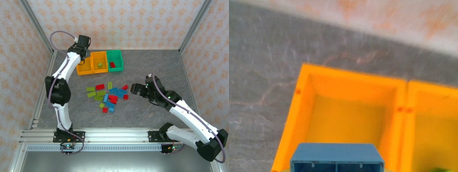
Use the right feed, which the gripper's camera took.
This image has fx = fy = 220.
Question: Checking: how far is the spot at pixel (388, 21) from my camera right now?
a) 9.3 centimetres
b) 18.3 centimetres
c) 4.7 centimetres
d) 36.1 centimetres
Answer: d)

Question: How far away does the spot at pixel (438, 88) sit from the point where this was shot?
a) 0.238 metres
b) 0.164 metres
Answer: a)

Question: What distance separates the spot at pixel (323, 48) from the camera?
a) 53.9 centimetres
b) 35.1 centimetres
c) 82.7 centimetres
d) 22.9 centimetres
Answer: b)

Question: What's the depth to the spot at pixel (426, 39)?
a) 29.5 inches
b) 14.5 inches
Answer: b)

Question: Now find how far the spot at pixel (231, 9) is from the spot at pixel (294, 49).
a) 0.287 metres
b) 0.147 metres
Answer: b)

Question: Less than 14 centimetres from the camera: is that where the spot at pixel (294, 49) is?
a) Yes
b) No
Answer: b)

